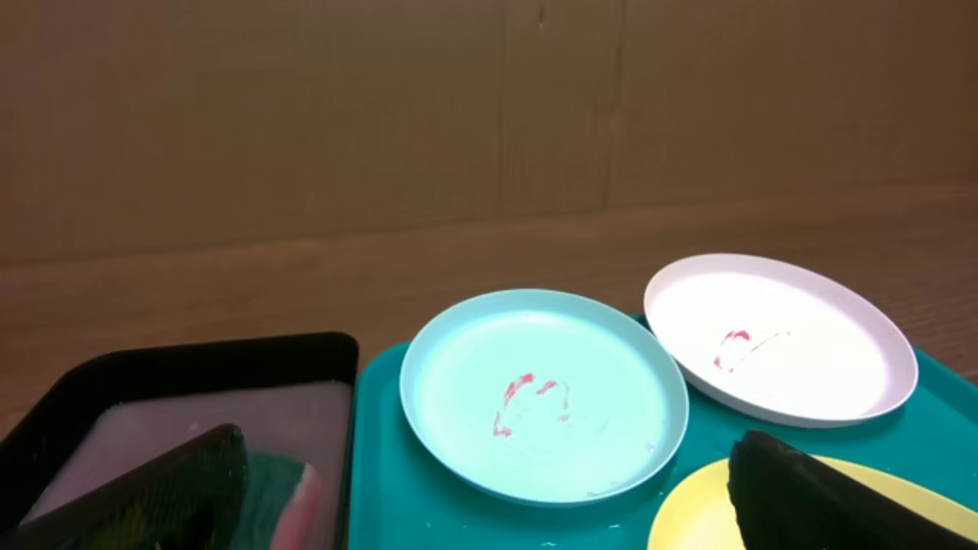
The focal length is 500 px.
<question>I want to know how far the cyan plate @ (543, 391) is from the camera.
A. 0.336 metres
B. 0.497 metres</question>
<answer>A.</answer>
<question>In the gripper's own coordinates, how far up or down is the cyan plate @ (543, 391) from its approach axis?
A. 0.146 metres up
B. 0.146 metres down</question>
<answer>B.</answer>
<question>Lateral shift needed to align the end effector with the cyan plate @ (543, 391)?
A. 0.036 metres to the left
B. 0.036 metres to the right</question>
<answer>B.</answer>
